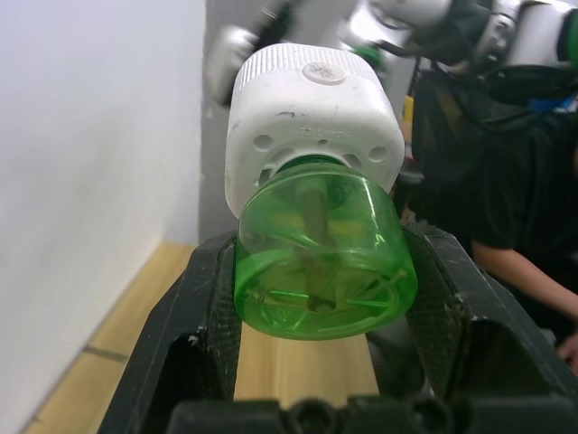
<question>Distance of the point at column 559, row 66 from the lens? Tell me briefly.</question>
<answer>The point at column 559, row 66 sits 10.5 inches from the camera.</answer>
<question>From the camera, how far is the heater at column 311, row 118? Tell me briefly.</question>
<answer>From the lens, the heater at column 311, row 118 is about 3.8 inches away.</answer>
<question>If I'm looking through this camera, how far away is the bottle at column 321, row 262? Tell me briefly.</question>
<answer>The bottle at column 321, row 262 appears at a camera distance of 3.0 inches.</answer>
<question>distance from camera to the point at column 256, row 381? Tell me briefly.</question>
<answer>Looking through the camera, the point at column 256, row 381 is about 14.3 inches away.</answer>
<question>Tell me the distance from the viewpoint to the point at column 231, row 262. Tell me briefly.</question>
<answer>Looking through the camera, the point at column 231, row 262 is about 3.4 inches away.</answer>
